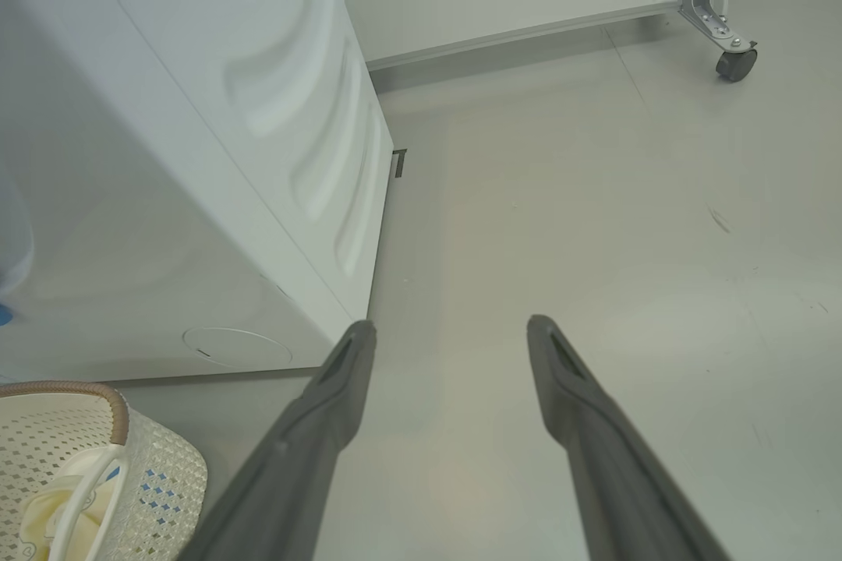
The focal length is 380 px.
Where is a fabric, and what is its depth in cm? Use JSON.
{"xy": [42, 507], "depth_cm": 37.6}
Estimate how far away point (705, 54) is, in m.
0.726
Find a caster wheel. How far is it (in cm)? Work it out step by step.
Pixel: (735, 63)
Edges: (715, 68), (753, 64)
Span in pixels = √((753 − 715)² + (68 − 64)²) = 38 px
Actual span ≈ 6.4 cm
Depth = focal length × actual span / span in pixels = 380 × 6.4 / 38 = 64.0 cm
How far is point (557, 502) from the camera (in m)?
0.347
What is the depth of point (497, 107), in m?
0.761
